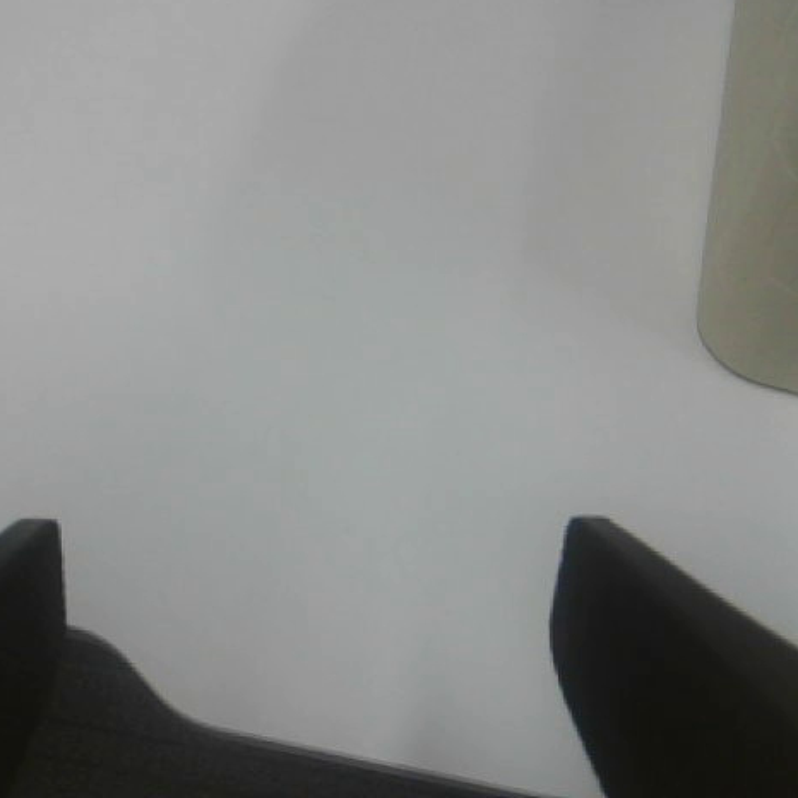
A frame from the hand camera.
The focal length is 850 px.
In gripper coordinates, how is the beige container at (x=788, y=182) offset from the fingertips in meters? Roughly is fine.
Answer:
0.18 m to the right, then 0.02 m up, then 0.21 m forward.
